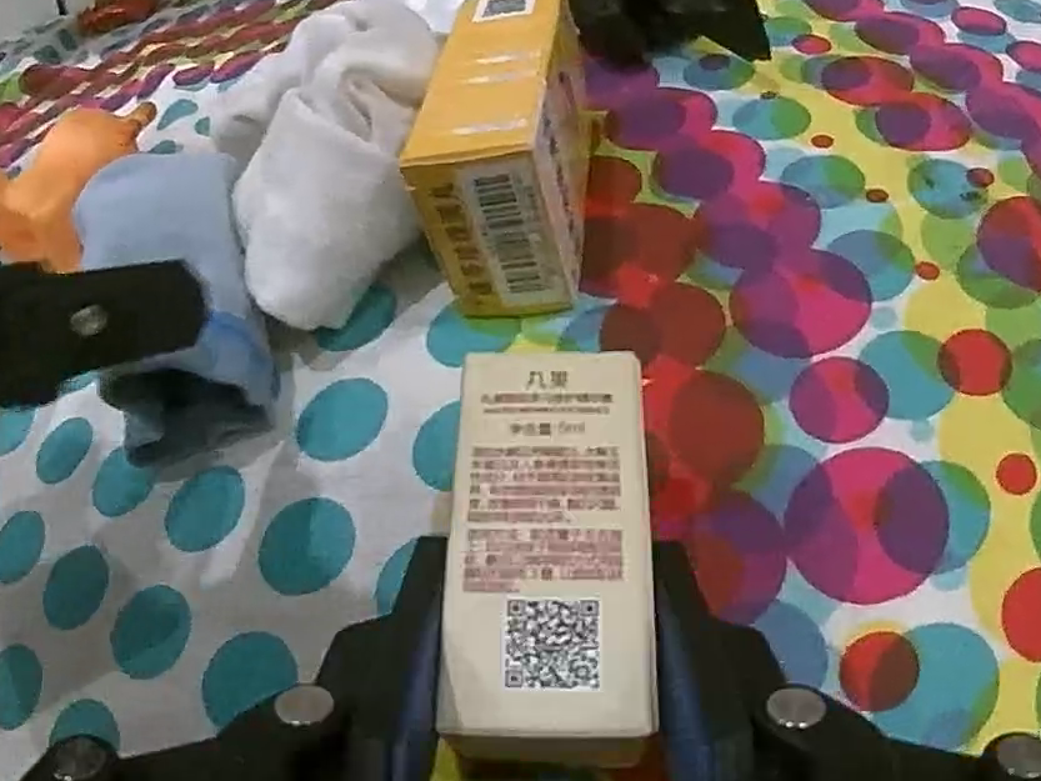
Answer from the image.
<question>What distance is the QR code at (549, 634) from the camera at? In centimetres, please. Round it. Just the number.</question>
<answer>10</answer>
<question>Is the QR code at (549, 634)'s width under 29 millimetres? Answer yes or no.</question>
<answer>yes</answer>
